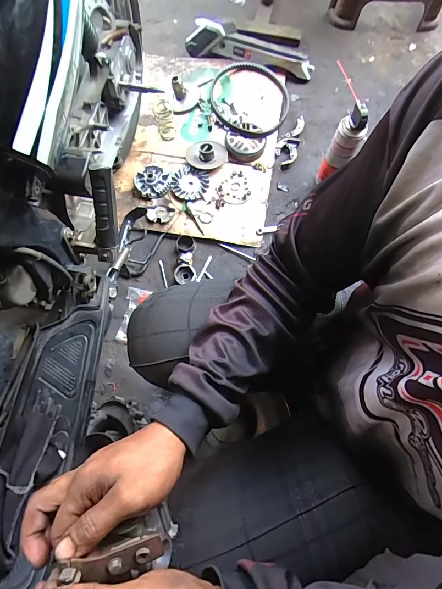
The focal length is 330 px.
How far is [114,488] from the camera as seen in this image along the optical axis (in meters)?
0.26

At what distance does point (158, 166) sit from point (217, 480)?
0.83 meters

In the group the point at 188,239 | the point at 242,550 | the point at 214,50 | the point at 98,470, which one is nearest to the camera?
the point at 98,470

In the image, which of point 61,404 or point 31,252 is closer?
point 31,252

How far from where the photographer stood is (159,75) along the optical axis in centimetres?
103.3

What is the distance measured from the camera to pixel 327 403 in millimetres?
479

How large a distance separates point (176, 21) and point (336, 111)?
0.61 meters

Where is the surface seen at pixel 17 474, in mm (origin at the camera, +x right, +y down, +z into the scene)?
(-277, 246, 451)

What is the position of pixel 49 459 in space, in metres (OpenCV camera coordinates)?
(-0.254, 0.244, 0.490)

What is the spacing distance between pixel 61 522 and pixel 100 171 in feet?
1.36

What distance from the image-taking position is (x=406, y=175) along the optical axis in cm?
23.6

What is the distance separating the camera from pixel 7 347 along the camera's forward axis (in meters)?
0.50

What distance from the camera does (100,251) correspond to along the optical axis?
527 mm

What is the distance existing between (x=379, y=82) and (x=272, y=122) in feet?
1.18

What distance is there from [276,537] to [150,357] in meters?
0.24

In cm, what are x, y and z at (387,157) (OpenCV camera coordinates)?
(12.7, -10.5, 25.4)

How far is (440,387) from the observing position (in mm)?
220

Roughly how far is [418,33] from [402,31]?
5.5cm

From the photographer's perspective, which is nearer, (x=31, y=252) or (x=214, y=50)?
(x=31, y=252)

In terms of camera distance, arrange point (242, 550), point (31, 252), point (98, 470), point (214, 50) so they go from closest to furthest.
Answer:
point (98, 470), point (242, 550), point (31, 252), point (214, 50)

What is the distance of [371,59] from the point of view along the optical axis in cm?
106.4

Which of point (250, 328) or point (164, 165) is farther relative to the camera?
point (164, 165)

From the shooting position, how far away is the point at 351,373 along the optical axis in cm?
37.0
